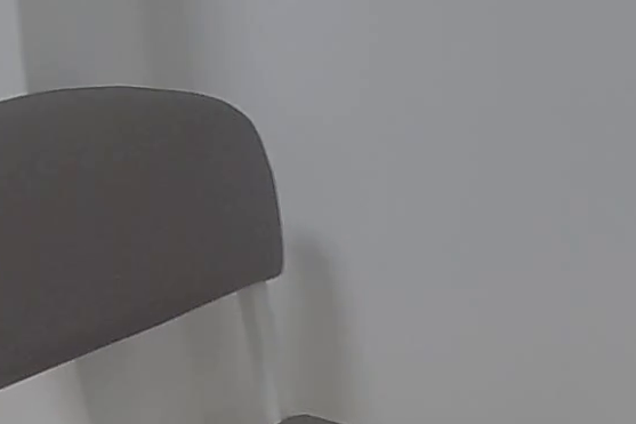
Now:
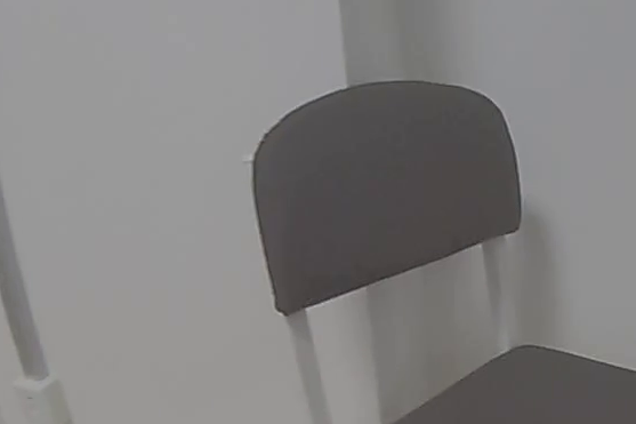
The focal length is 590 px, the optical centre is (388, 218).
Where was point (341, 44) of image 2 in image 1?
[23, 38]
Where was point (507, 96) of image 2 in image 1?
[266, 111]
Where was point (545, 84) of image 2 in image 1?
[325, 90]
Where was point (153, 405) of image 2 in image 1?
out of view
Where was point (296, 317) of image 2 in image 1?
out of view
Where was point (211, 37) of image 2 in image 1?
out of view
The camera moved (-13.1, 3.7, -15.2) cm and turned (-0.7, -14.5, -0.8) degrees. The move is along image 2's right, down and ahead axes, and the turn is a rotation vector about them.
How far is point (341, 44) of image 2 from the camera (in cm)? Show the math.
In image 1: (23, 38)
Lens distortion: too large to triangulate
Depth by eye ≈ 64.0 cm
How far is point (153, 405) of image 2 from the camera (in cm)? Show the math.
In image 1: out of view, so can't triangulate
Depth by eye ≈ 87.1 cm
